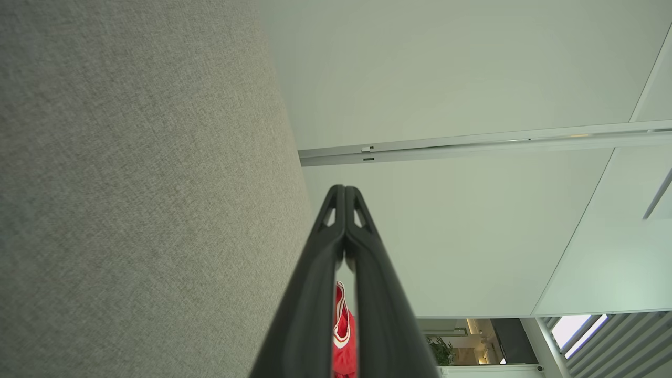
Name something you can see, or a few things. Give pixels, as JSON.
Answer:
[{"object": "garment", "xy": [342, 336]}]

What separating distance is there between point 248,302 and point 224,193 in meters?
0.112

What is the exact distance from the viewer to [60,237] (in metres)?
0.109

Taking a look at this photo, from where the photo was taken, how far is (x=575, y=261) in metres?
0.966

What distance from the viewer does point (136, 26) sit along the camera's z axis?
0.147 metres

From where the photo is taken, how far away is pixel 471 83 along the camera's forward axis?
0.639m

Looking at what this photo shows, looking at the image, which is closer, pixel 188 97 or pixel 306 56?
pixel 188 97

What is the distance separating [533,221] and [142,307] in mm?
1094

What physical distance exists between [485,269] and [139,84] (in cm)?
121.5

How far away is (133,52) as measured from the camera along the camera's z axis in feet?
0.474

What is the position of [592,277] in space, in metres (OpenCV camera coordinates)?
(1.080, 0.401, 1.005)

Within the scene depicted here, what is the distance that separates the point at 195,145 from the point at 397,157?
65.9 centimetres

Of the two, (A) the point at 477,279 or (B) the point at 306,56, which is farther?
(A) the point at 477,279

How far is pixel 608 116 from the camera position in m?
0.664

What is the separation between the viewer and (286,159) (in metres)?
0.377

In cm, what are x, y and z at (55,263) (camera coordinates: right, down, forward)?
(-12.3, 3.6, 10.7)

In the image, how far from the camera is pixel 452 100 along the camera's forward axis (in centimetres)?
66.7

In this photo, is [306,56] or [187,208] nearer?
[187,208]
